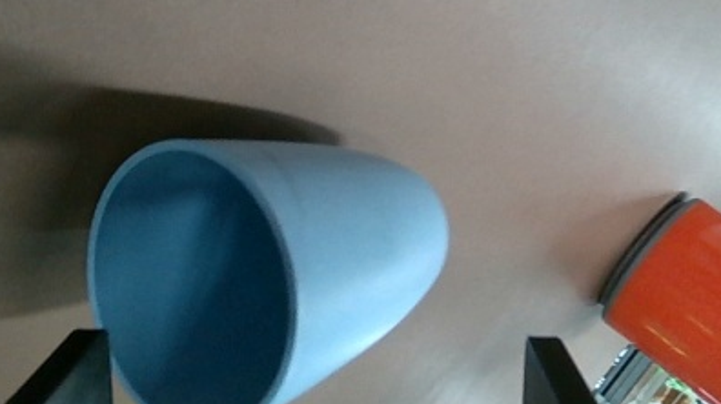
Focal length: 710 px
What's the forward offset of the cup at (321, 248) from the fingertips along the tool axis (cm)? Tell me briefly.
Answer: About 1.8 cm, forward only.
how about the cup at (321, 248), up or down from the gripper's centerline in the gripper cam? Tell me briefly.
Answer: Looks like up.
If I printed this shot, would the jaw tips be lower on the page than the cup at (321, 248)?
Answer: Yes.
